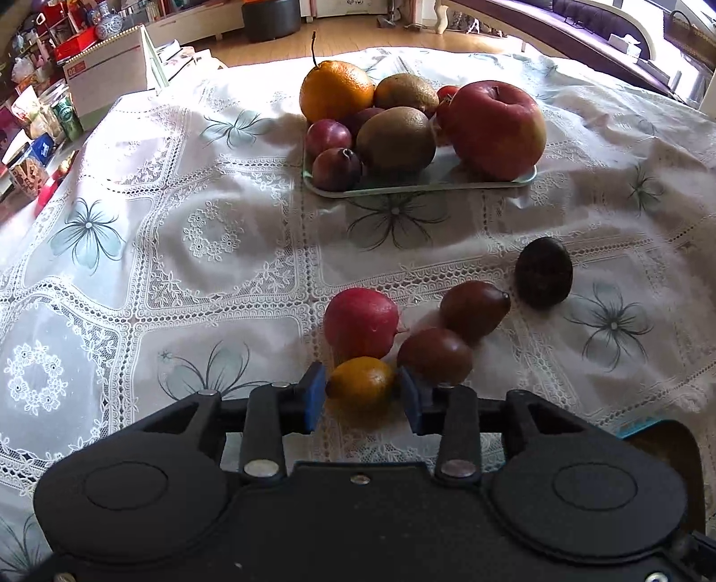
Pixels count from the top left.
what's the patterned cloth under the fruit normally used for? It's used to cover and protect a table and make it look nice.
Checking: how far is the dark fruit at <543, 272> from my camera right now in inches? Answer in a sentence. In this image, the depth of the dark fruit at <543, 272> is roughly 7.4in.
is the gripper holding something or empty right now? The jaws are closed around a small yellow-orange fruit.
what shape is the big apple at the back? roughly round
